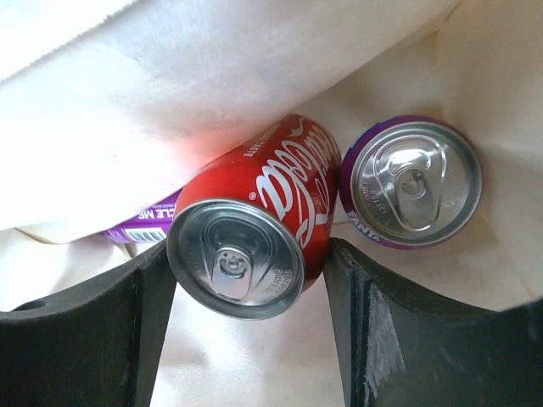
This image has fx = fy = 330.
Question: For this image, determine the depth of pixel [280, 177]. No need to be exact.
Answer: approximately 12 centimetres

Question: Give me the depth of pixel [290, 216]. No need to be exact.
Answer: approximately 11 centimetres

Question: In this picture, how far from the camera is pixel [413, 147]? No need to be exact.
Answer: approximately 15 centimetres

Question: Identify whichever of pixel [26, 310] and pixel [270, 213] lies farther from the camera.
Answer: pixel [270, 213]

